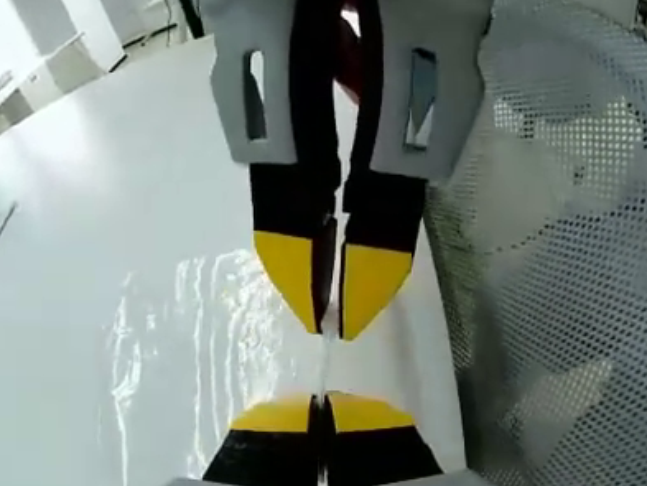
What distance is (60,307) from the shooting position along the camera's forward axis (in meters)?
0.254

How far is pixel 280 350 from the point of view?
200mm

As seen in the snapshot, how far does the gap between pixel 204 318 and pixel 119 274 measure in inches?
4.15

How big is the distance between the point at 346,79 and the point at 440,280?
5.99 inches

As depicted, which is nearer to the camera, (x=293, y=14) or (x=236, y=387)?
(x=293, y=14)

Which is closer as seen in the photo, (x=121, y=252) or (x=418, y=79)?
(x=418, y=79)

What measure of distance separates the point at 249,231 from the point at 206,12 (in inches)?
7.47

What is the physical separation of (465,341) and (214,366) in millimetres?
152

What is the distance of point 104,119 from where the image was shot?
19.28 inches

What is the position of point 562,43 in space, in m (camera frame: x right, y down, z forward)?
(0.127, -0.104, 0.131)

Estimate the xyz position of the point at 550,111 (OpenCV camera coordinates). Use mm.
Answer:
(119, -68, 145)

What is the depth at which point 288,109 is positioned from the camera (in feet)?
0.316

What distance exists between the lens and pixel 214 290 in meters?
0.235

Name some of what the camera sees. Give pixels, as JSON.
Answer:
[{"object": "clear zip bag", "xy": [200, 330]}, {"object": "white mesh basket", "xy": [636, 264]}]

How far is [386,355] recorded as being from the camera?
0.611ft

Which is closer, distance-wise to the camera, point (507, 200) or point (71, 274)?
point (507, 200)

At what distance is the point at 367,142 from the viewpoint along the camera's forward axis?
9.7cm

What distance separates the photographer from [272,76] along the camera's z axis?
0.302ft
